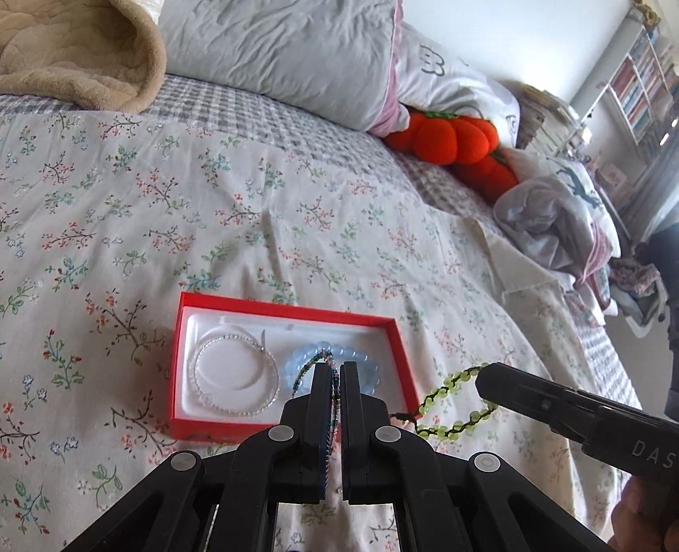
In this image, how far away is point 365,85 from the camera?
0.59 m

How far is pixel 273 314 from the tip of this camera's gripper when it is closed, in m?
0.12

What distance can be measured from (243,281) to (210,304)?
8.4 cm

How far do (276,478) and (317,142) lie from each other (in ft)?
1.86

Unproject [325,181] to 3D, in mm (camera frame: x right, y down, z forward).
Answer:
(-22, -159, 455)

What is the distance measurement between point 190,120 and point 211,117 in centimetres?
4.6

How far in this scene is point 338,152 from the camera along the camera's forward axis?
21.36 inches

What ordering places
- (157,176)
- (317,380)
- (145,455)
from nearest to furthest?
1. (317,380)
2. (145,455)
3. (157,176)

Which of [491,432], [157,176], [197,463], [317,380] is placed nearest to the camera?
[197,463]

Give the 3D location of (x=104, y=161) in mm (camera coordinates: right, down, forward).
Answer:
(-310, -164, 298)

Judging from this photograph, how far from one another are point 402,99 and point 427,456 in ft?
2.93

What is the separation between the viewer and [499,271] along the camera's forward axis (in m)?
0.56

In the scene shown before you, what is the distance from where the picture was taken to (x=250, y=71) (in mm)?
531

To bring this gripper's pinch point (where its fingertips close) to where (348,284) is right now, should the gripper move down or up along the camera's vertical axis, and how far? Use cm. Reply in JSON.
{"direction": "up", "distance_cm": 3.7}

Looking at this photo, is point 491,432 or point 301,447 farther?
point 491,432

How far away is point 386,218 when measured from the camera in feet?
1.64

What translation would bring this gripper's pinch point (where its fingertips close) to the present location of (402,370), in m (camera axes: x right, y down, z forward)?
(0.052, 0.034, 0.118)

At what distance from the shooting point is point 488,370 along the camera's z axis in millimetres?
139

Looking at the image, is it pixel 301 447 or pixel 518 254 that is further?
pixel 518 254

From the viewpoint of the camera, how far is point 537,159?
774 mm

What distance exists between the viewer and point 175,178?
13.69 inches

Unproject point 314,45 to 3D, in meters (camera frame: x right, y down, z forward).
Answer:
(-0.056, -0.519, 0.525)

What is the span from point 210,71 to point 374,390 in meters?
0.68

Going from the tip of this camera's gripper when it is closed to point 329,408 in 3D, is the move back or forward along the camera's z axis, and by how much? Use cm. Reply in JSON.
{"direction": "back", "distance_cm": 3.7}

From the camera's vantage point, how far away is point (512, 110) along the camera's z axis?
0.89 m

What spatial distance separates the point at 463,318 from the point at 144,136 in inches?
20.38
